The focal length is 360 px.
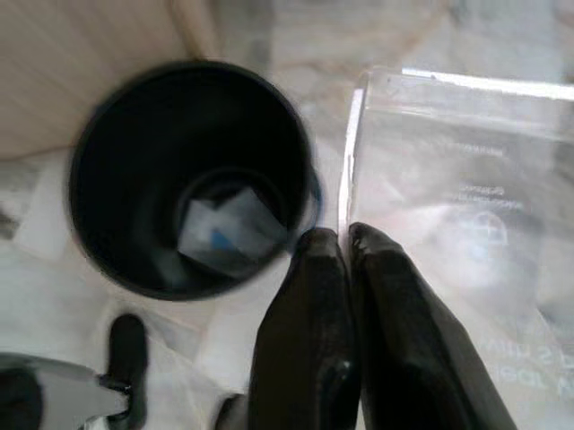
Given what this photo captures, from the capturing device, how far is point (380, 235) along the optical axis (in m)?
0.08

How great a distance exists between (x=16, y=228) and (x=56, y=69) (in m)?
0.45

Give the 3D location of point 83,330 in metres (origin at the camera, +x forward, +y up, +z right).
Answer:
(0.687, -0.224, -0.379)

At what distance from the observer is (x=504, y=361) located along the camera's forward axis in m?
0.10

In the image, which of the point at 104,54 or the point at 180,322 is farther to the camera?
the point at 180,322

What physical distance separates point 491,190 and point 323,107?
686mm

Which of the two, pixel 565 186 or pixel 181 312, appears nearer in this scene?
pixel 565 186

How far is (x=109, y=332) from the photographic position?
518 mm

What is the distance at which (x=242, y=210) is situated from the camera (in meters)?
0.70

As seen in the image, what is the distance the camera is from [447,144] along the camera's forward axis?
12.4 cm

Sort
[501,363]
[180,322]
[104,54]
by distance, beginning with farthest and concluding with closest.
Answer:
1. [180,322]
2. [104,54]
3. [501,363]

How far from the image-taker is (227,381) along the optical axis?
66.1 cm

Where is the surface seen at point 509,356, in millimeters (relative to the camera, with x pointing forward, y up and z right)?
(103, -41, 64)

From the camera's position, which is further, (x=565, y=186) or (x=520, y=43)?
(x=520, y=43)

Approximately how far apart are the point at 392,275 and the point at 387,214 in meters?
0.05

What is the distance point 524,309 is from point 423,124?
6.6 centimetres

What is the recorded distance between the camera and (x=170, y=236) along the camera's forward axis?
2.147ft

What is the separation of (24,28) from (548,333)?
477mm

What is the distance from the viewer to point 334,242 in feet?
0.27

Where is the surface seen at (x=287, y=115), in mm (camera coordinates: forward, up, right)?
(445, 118, 3)

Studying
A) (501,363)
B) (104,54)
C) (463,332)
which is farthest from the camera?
(104,54)

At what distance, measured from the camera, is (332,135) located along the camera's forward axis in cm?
74.7

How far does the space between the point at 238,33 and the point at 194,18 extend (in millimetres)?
411
